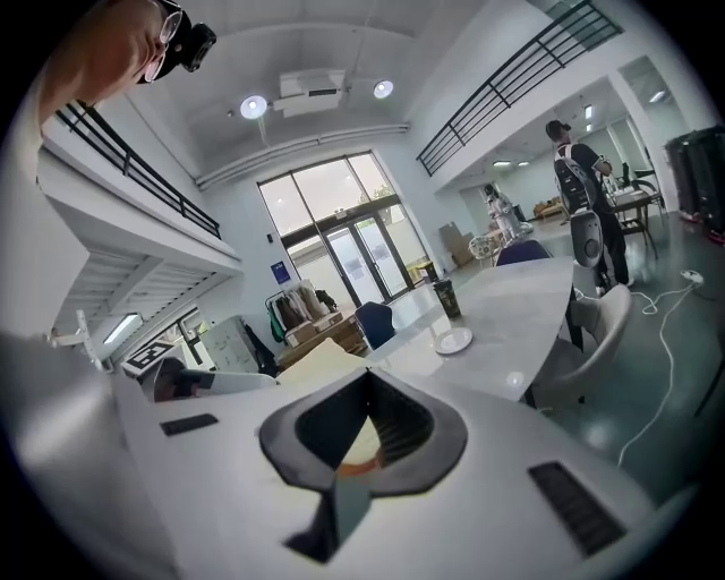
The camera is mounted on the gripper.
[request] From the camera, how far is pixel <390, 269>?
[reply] Estimated at 4.490 m.
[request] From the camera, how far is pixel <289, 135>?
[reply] Estimated at 3.076 m.
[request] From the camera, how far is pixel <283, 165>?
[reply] Estimated at 3.547 m.
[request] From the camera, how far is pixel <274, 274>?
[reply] Estimated at 3.376 m.
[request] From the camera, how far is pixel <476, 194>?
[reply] Estimated at 4.477 m.
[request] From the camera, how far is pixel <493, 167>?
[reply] Estimated at 3.781 m.
